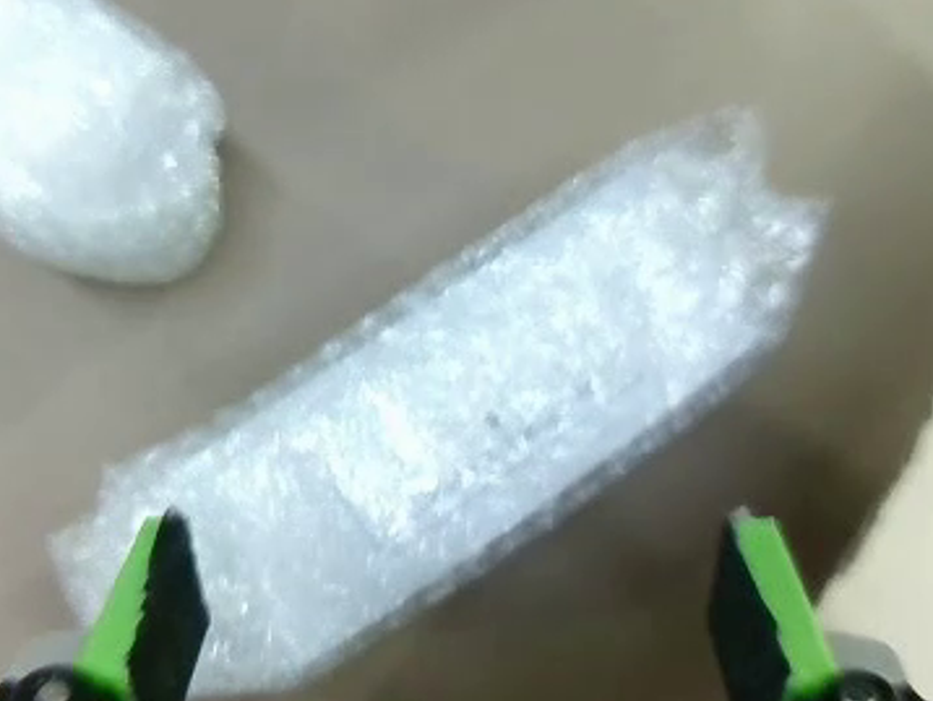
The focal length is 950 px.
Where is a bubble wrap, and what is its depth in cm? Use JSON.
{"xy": [478, 402], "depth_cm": 17.9}
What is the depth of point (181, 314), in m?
0.26
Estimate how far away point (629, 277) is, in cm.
18.7
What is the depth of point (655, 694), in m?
0.25
